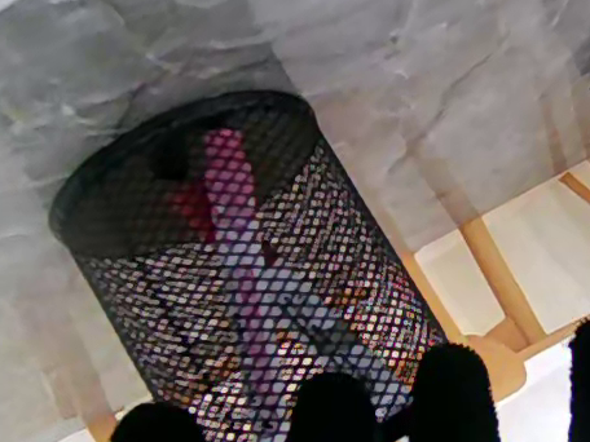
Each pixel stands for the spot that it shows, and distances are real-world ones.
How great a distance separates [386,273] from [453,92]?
0.10m

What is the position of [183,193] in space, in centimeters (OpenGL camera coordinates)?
(-2.7, 0.6, -19.7)

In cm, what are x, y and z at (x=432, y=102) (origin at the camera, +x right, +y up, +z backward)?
(5.2, 4.4, -26.6)

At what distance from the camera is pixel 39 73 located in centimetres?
15.8

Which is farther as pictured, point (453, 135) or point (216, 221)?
point (453, 135)

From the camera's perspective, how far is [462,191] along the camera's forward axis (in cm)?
41.2

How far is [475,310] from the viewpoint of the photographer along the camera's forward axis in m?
0.46

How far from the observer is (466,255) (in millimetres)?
486

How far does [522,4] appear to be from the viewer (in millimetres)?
228

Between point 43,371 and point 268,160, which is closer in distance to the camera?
point 268,160

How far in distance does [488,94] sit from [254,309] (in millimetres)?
150

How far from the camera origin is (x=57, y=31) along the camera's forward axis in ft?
0.49

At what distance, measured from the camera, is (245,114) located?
0.20 m

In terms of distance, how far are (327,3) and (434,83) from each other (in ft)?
0.27

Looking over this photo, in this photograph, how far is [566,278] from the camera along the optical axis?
46.9cm

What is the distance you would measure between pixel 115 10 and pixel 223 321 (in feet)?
0.26

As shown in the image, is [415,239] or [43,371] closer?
[43,371]

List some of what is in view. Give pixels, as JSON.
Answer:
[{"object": "round mesh pen cup", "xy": [241, 283]}]
